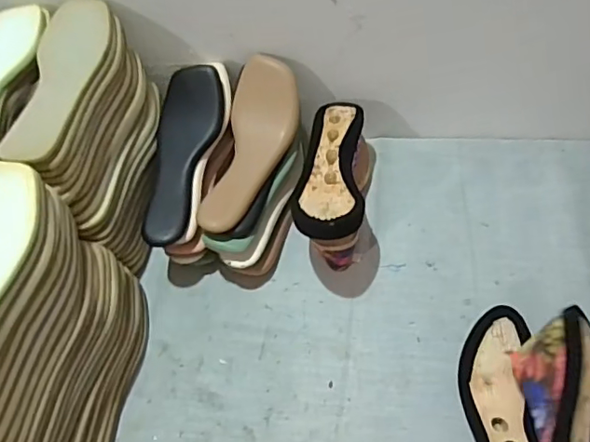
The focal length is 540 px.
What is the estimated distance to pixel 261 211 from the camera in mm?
651

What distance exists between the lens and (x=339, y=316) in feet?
2.117

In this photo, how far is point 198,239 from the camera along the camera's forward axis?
65.0 centimetres

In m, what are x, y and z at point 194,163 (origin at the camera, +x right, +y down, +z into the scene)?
(-0.121, -0.072, 0.679)

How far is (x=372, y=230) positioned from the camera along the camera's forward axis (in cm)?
70.4

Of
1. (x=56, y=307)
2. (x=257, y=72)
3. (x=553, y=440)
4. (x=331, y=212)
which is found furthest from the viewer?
(x=257, y=72)

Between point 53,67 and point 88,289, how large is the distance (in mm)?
248

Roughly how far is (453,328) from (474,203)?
18.4cm

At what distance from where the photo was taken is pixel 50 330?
513 millimetres

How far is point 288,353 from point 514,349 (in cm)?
25.5

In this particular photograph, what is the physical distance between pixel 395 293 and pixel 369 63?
29.3cm

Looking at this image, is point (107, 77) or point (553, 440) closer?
point (553, 440)

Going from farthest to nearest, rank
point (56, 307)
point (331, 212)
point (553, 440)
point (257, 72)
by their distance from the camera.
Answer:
1. point (257, 72)
2. point (331, 212)
3. point (56, 307)
4. point (553, 440)

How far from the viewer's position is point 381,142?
0.774m

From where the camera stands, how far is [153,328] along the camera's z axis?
68.8cm

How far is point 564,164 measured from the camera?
709mm

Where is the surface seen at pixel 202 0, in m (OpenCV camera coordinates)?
(-0.104, -0.256, 0.632)

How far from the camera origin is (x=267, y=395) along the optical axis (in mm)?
615

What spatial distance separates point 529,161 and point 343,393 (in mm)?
409

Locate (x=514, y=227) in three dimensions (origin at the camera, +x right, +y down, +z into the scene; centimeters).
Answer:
(28.6, 0.8, 67.0)

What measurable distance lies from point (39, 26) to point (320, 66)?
333 mm

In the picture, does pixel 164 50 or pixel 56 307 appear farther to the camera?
pixel 164 50
